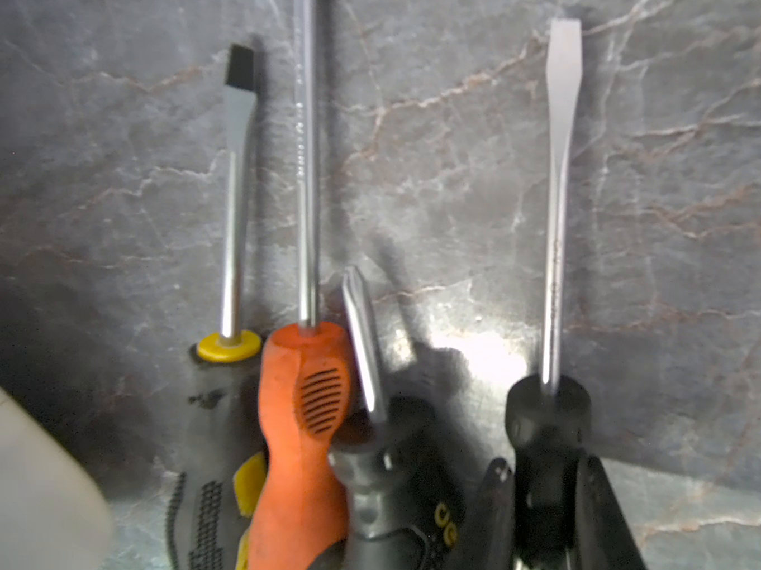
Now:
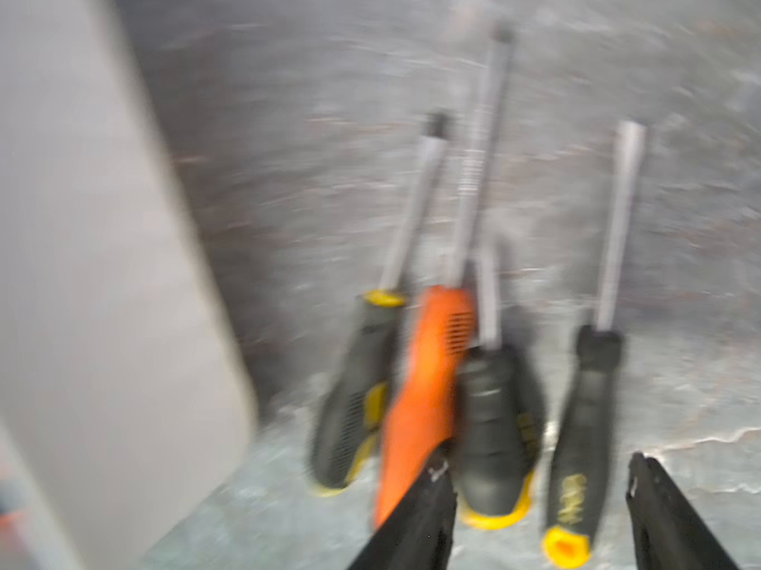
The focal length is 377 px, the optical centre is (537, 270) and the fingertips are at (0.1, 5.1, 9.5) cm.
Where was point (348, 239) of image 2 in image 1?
[178, 258]
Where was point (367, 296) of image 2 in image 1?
[200, 348]
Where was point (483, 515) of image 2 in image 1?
out of view
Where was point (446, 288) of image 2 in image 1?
[300, 336]
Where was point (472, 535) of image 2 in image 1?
out of view
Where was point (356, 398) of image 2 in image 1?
[210, 490]
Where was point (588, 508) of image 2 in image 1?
out of view
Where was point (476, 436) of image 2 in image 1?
[364, 559]
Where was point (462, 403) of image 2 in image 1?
[346, 503]
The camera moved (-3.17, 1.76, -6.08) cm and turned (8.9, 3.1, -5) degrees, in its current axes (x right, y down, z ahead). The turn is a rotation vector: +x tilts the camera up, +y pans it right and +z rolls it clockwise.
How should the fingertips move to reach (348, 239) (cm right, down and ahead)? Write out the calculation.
Match in image 1: (178, 258)
Lens distortion: small
With the camera's turn undone = (178, 258) rotated by (-8.9, -3.1, 5) degrees = (137, 284)
Disparity in x = 137 - 348 = -211 px
Pixels from centre = 137 - 537 = -400 px
Depth = (focal length * move right - pixels from centre * move ahead) / disparity = (377 * (-3.17) - (-400) * (-6.08)) / (-211) = (-1195.09 - 2432) / (-211) = -3627.09 / (-211) = 17.2 cm
Right of the camera = (x - centre x) * depth / focal length = (348 - 537) * 17.2 / 377 = -8.6 cm
Down from the camera = (y - centre y) * depth / focal length = (239 - 270) * 17.2 / 377 = -1.4 cm
Offset = (right, down, depth) - fingertips = (-8.6, -1.4, 17.2) - (0.1, 5.1, 9.5) = (-8.7, -6.5, 7.7) cm
Would closing now pinch that exact spot? no
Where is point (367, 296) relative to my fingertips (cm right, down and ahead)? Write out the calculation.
Match in image 1: (200, 348)
Lens distortion: small
With the camera's turn undone = (200, 348) rotated by (-8.9, -3.1, 5) degrees = (137, 383)
Disparity in x = 137 - 367 = -230 px
Pixels from centre = 137 - 537 = -400 px
Depth = (focal length * move right - pixels from centre * move ahead) / disparity = (377 * (-3.17) - (-400) * (-6.08)) / (-230) = (-1195.09 - 2432) / (-230) = -3627.09 / (-230) = 15.8 cm
Right of the camera = (x - centre x) * depth / focal length = (367 - 537) * 15.8 / 377 = -7.1 cm
Down from the camera = (y - centre y) * depth / focal length = (296 - 270) * 15.8 / 377 = 1.1 cm
Offset = (right, down, depth) - fingertips = (-7.1, 1.1, 15.8) - (0.1, 5.1, 9.5) = (-7.2, -4.0, 6.3) cm
Would closing now pinch that exact spot? no
